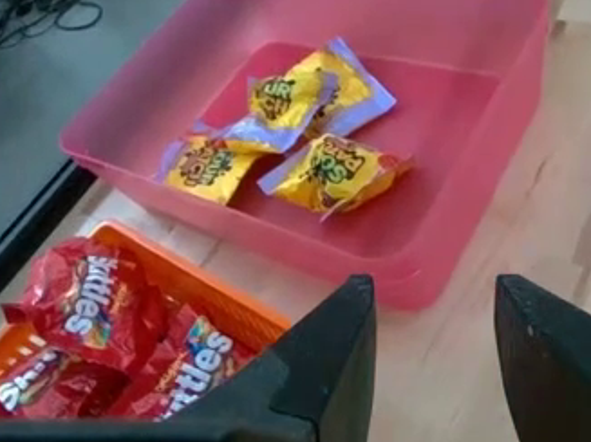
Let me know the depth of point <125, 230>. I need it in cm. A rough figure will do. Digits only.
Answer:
33
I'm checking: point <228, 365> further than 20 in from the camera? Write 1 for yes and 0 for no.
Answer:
0
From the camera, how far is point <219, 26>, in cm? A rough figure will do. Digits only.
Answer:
45
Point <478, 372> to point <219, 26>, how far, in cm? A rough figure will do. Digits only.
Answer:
32
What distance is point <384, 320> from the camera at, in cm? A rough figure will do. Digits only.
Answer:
30
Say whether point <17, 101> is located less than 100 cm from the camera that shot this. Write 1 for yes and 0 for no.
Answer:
0
